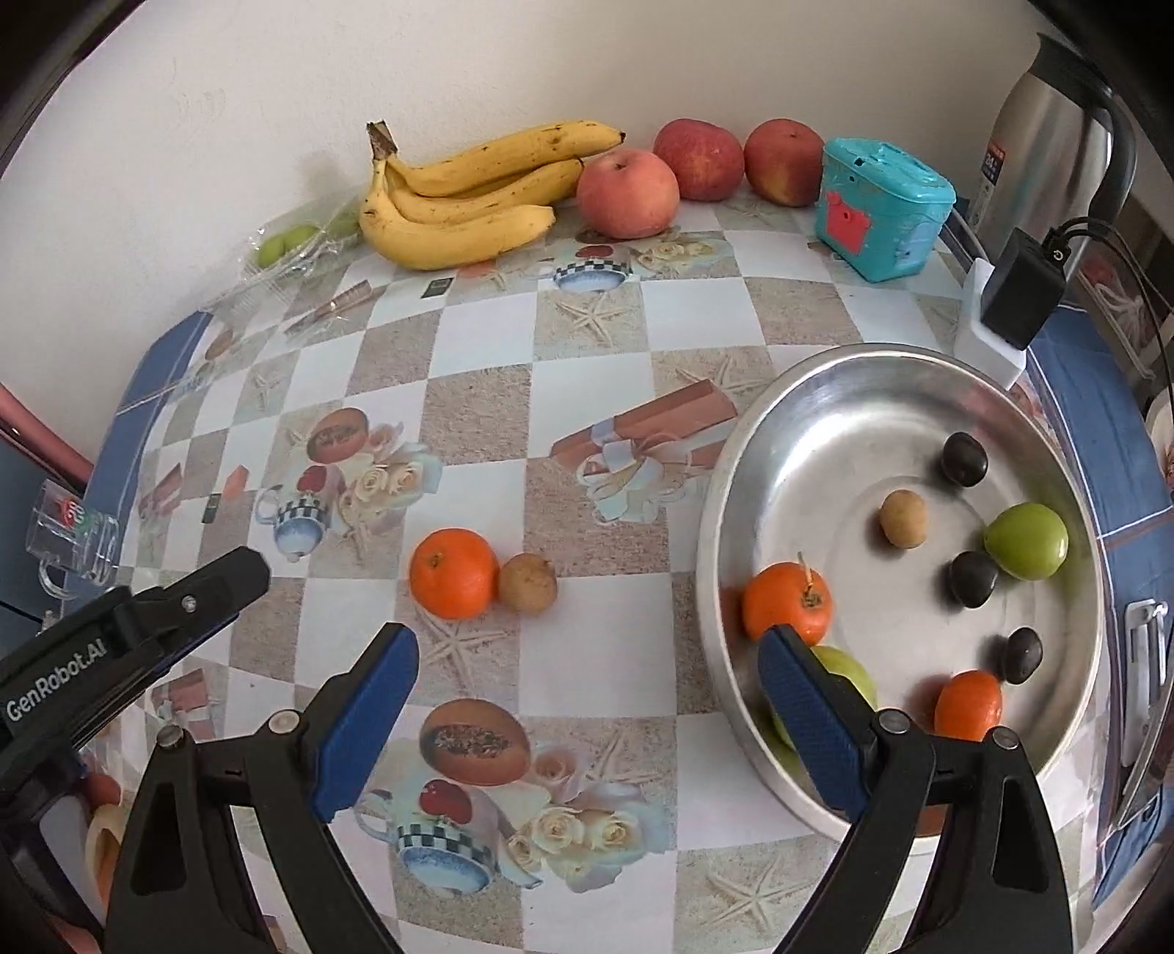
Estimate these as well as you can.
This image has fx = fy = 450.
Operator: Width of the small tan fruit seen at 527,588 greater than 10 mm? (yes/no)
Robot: Yes
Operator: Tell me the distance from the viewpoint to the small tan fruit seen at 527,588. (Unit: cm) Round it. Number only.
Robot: 18
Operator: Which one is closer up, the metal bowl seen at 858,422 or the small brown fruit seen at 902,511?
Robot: small brown fruit
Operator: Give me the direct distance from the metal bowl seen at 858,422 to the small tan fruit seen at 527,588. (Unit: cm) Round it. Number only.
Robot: 18
